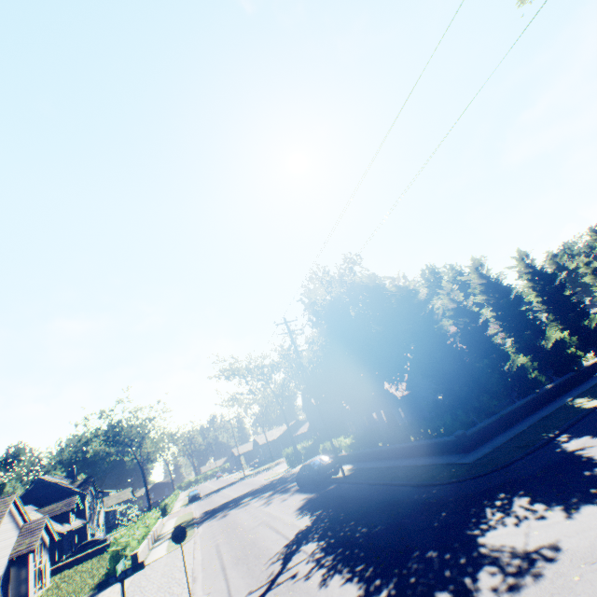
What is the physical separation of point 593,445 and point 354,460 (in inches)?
686

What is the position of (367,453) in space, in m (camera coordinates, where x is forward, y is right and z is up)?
(22.12, 5.15, -11.51)

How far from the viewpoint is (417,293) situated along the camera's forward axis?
19.2 meters

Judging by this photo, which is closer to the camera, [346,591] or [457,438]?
[346,591]

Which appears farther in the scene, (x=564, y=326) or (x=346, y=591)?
(x=564, y=326)

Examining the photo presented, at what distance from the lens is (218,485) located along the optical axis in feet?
209

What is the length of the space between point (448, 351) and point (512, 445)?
243 inches

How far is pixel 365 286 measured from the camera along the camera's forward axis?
2467 centimetres

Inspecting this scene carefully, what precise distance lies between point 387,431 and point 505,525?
13.2 m

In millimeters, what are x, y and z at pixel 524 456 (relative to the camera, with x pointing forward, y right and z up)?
(11039, 8366, -5847)

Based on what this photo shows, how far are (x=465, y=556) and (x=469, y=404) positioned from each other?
35.9 feet

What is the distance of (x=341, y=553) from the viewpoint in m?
9.37

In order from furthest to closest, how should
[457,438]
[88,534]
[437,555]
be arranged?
1. [88,534]
2. [457,438]
3. [437,555]

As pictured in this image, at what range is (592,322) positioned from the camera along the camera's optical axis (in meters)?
24.0

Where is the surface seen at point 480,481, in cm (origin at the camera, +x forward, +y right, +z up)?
(1043, 637, -640)

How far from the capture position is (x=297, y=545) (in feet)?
38.1

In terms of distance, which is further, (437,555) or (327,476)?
(327,476)

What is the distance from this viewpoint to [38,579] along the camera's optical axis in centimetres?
2620

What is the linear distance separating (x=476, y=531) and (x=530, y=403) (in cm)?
1257

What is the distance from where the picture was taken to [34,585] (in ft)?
85.3

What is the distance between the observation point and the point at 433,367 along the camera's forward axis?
58.1 ft

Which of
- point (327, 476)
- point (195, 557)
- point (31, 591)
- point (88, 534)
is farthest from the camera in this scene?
point (88, 534)

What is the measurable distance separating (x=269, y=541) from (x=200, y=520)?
1842cm
